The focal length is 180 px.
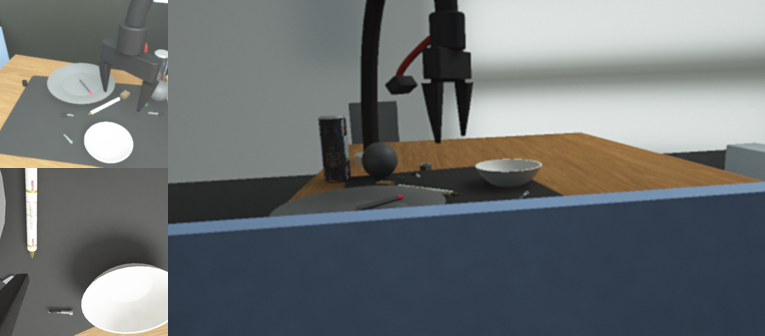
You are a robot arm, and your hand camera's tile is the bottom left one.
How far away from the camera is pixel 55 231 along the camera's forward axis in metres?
0.20

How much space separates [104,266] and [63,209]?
0.09 meters

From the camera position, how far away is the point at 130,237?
203mm

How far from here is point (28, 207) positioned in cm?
17.7

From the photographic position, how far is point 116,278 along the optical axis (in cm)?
23.5

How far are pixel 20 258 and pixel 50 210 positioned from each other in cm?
7.7

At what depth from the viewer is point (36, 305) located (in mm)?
277

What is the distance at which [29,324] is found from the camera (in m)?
0.31

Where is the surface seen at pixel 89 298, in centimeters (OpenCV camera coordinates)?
(0.8, 6.0, 23.1)

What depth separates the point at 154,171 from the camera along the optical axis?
0.16 metres

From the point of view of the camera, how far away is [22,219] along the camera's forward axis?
0.20m

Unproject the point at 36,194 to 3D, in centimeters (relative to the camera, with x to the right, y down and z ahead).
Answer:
(-4.5, -5.4, 17.2)

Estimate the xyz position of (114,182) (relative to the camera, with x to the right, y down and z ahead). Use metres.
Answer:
(0.029, -0.065, 0.169)

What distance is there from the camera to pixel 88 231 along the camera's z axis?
0.20m
